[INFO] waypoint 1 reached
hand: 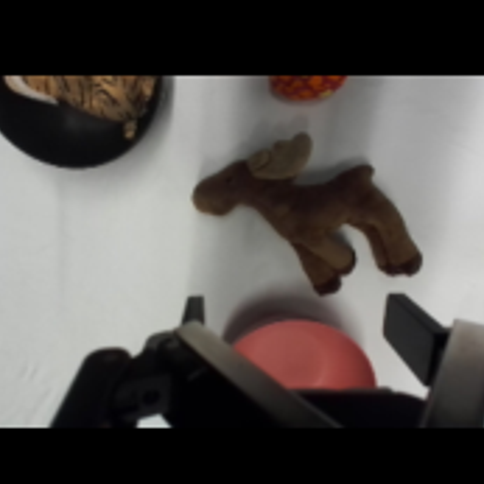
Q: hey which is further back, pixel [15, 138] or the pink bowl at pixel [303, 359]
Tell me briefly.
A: My answer is the pink bowl at pixel [303, 359].
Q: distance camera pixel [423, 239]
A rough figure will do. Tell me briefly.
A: Depth: 39 centimetres.
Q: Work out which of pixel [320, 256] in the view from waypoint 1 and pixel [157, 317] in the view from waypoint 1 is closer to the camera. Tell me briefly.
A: Should be pixel [320, 256] in the view from waypoint 1.
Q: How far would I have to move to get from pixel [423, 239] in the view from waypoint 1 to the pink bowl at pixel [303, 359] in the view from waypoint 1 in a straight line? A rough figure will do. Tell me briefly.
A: About 20 centimetres, straight-line.
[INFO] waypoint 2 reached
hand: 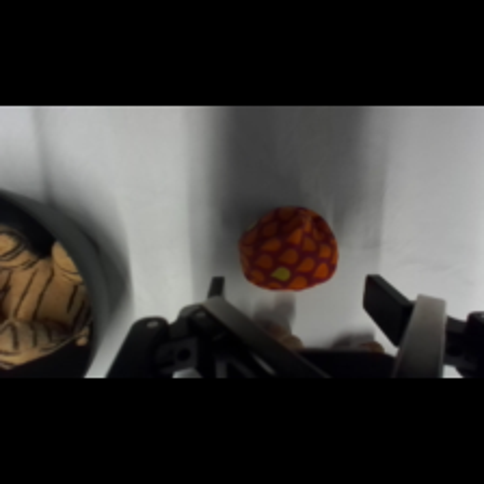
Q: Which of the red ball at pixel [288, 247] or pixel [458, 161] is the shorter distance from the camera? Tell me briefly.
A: The red ball at pixel [288, 247] is closer.
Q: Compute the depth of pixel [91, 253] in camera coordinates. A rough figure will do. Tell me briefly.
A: 19 centimetres, roughly.
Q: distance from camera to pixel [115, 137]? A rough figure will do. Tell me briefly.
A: I'd estimate 21 centimetres.
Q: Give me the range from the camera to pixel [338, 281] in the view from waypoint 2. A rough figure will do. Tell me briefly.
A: It's roughly 22 centimetres from the lens.
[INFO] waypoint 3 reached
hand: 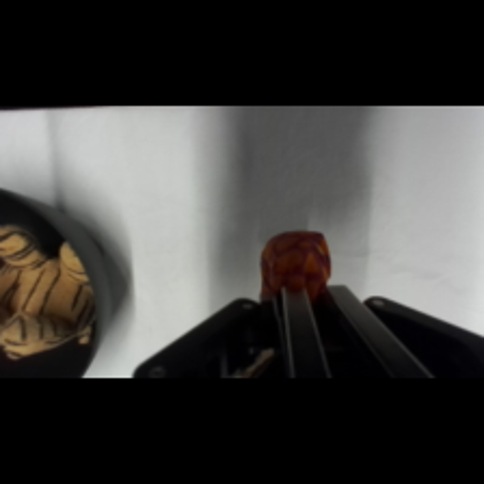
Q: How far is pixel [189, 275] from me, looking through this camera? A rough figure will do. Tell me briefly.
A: Close to 23 centimetres.
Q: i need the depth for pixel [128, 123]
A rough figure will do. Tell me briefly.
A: It's 22 centimetres away.
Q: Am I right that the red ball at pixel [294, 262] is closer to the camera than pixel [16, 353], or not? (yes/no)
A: yes
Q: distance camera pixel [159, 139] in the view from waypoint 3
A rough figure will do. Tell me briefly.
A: About 22 centimetres.
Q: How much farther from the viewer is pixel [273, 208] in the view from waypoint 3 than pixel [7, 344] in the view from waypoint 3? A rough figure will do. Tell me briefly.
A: Pixel [273, 208] in the view from waypoint 3 sits 7 centimetres further back.
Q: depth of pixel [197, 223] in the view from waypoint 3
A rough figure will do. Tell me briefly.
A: 23 centimetres or so.
